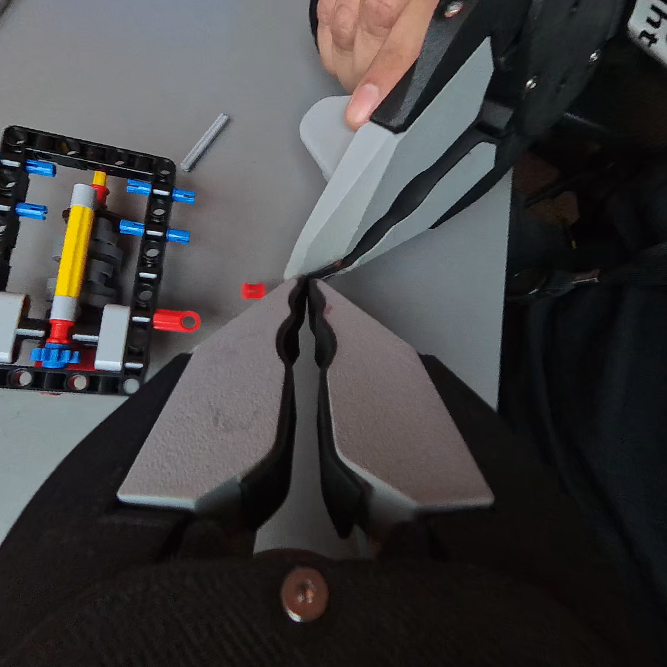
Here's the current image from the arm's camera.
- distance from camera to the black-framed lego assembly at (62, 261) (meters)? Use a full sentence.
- The black-framed lego assembly at (62, 261) is at a depth of 0.126 meters.
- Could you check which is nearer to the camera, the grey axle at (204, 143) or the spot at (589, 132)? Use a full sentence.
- Out of the grey axle at (204, 143) and the spot at (589, 132), closest to the camera is the grey axle at (204, 143).
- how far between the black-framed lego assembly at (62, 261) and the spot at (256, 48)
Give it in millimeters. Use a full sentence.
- Measured point to point, the black-framed lego assembly at (62, 261) and the spot at (256, 48) are 172 millimeters apart.
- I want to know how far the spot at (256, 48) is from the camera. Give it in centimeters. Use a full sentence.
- In camera coordinates, the spot at (256, 48) has a depth of 21.7 centimeters.
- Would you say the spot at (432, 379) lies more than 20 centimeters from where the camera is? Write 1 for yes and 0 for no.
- 0
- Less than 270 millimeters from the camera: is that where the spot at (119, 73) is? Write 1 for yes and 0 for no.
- 1
